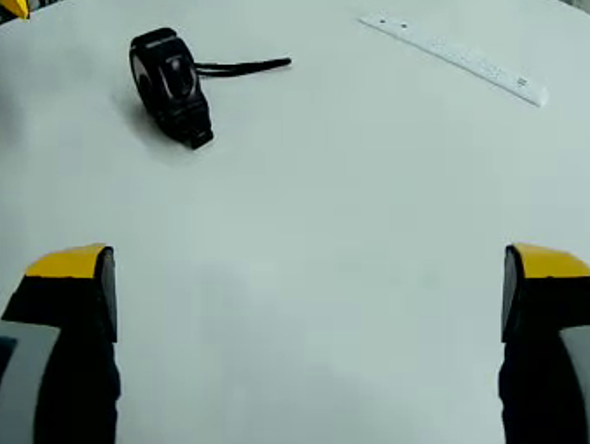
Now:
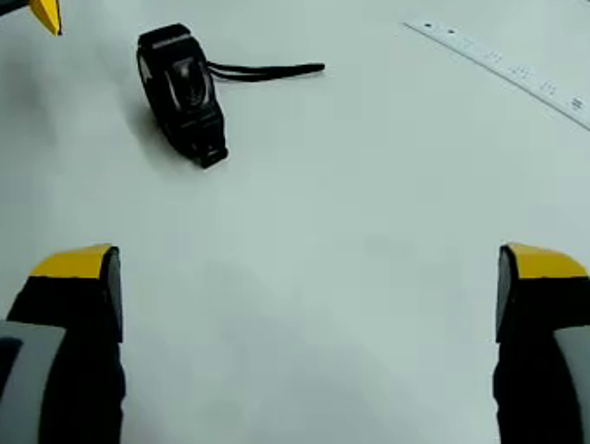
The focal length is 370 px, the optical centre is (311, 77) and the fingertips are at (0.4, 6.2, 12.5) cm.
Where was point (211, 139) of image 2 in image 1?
[199, 124]
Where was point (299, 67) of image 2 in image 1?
[267, 62]
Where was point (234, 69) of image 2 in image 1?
[209, 66]
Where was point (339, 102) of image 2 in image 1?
[307, 92]
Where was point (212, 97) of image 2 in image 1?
[197, 87]
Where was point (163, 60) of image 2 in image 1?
[156, 57]
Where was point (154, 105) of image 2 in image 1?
[145, 99]
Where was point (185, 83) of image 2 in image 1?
[177, 75]
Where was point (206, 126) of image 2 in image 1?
[194, 113]
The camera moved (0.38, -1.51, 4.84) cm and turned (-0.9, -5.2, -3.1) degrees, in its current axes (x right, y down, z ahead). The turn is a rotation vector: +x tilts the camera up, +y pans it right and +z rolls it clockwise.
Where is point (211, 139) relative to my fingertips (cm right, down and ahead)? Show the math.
Match in image 1: (199, 124)
Lens distortion: small
Without the rotation = (199, 124) rotated by (0.9, 5.2, 3.1) degrees = (233, 112)
Disparity in y = 112 - 139 = -27 px
Pixels from centre = 112 - 77 = 35 px
Depth = (focal length × move down - pixels from centre × move ahead) / disparity = (370 × (-1.51) - 35 × 4.84) / (-27) = (-558.7 - 169.4) / (-27) = -728.1 / (-27) = 27.0 cm
Right of the camera ≈ -7.5 cm
Down from the camera ≈ 4.7 cm
Offset = (right, down, depth) - fingertips = (-7.5, 4.7, 27.0) - (0.4, 6.2, 12.5) = (-7.9, -1.5, 14.5) cm
Between the fingers? no
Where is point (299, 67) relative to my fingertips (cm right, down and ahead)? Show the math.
Match in image 1: (267, 62)
Lens distortion: small
Without the rotation = (267, 62) rotated by (0.9, 5.2, 3.1) degrees = (302, 55)
Disparity in y = 55 - 67 = -12 px
Pixels from centre = 55 - 77 = -22 px
Depth = (focal length × move down - pixels from centre × move ahead) / disparity = (370 × (-1.51) - (-22) × 4.84) / (-12) = (-558.7 - (-106.48)) / (-12) = -452.22 / (-12) = 37.7 cm
Right of the camera = (x - centre x) × depth / focal length = (299 - 311) × 37.7 / 370 = -1.2 cm
Down from the camera = (y - centre y) × depth / focal length = (67 - 77) × 37.7 / 370 = -1.0 cm
Offset = (right, down, depth) - fingertips = (-1.2, -1.0, 37.7) - (0.4, 6.2, 12.5) = (-1.6, -7.2, 25.2) cm
Between the fingers? no
